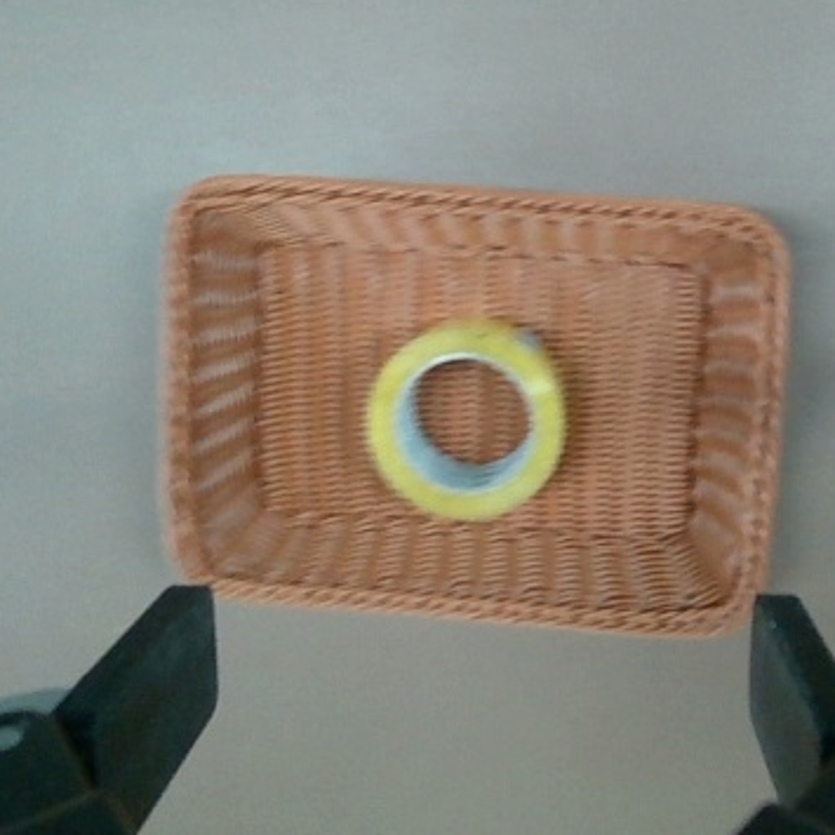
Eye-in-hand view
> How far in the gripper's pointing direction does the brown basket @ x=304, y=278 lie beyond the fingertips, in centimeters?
40.4cm
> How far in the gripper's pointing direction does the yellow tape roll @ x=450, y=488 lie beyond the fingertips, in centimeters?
36.1cm
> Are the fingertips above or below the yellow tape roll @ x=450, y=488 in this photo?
below
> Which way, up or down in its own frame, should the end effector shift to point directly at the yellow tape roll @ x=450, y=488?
down
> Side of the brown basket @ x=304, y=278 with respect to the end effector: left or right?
left
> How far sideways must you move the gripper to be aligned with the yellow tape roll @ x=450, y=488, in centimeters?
left by 4.5cm
